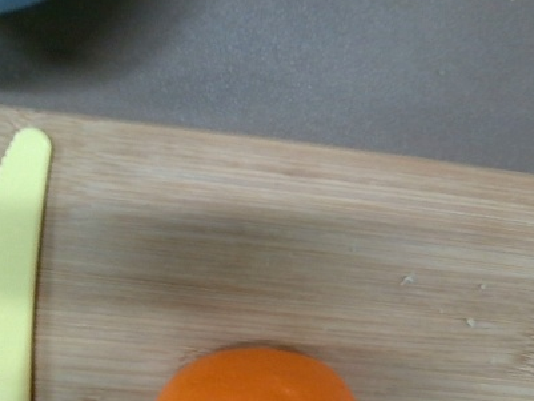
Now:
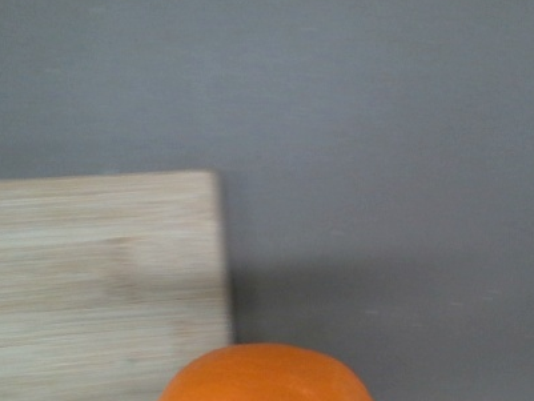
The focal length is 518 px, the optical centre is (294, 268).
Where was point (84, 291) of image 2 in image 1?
[485, 350]
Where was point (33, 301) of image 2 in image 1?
[408, 352]
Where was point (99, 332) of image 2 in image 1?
out of view
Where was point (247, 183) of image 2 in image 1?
out of view
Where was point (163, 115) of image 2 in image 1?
out of view
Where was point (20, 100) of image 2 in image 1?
[462, 33]
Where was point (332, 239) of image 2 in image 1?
out of view
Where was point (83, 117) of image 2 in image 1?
out of view
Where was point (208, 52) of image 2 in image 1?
out of view
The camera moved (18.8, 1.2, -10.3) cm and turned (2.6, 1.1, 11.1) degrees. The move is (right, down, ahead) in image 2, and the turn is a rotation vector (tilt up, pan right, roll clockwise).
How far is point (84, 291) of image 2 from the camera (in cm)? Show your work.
In image 1: (485, 350)
Lens distortion: small
Without the rotation = (485, 350) rotated by (-2.6, -1.1, -11.1) degrees = (489, 336)
Disparity in x = 489 - 84 = 405 px
Pixels from centre = 489 - 294 = 195 px
Depth = (focal length * move right - pixels from centre * move ahead) / disparity = (518 * 18.8 - 195 * (-10.3)) / 405 = (9738.4 - (-2008.5)) / 405 = 11746.9 / 405 = 29.0 cm
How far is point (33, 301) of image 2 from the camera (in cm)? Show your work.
In image 1: (408, 352)
Lens distortion: small
Without the rotation = (408, 352) rotated by (-2.6, -1.1, -11.1) degrees = (415, 353)
Disparity in x = 415 - 33 = 382 px
Pixels from centre = 415 - 294 = 121 px
Depth = (focal length * move right - pixels from centre * move ahead) / disparity = (518 * 18.8 - 121 * (-10.3)) / 382 = (9738.4 - (-1246.3)) / 382 = 10984.7 / 382 = 28.8 cm
